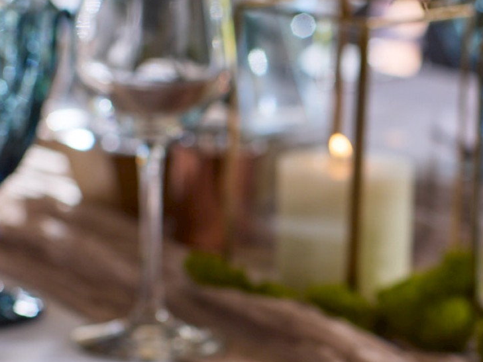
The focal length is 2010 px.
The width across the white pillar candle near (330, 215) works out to 83mm.
